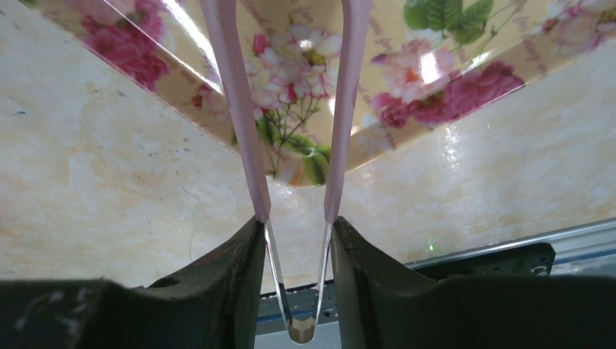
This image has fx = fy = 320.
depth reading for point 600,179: 21.4 cm.
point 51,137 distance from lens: 16.5 cm.
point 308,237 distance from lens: 25.9 cm.
